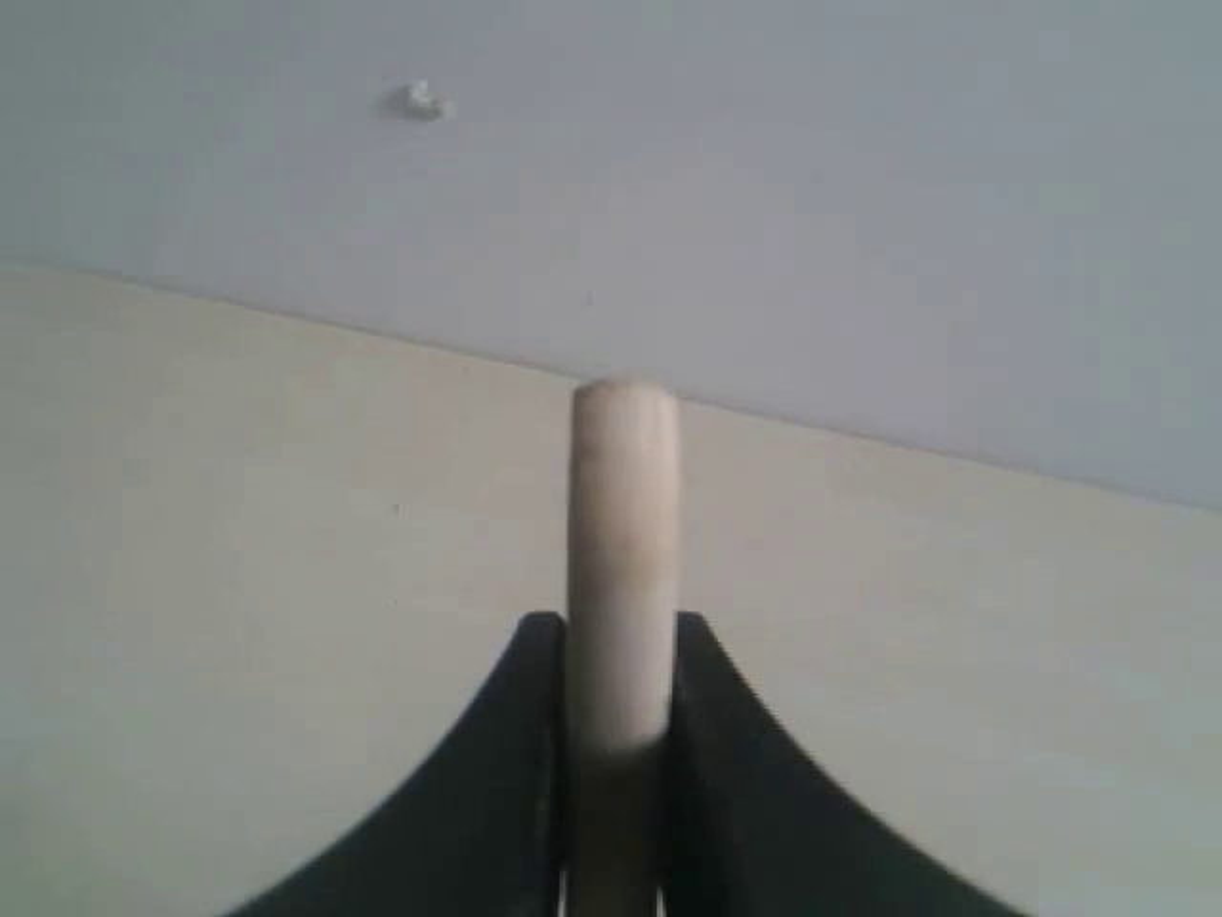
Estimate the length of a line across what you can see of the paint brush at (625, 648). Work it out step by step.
Physical size ≈ 1.1 cm
Edge pixels: (565, 648), (674, 649)
Size in pixels = √((674 − 565)² + (649 − 648)²) = 109 px
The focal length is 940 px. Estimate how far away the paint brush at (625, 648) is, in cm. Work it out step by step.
Depth = focal length × physical size / size in pixels = 940 × 1.1 / 109 = 9.5 cm
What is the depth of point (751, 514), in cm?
40.2
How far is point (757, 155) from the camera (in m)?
0.386
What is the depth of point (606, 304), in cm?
44.2
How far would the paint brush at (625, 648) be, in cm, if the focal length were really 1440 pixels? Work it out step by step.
Depth = focal length × physical size / size in pixels = 1440 × 1.1 / 109 = 14.5 cm
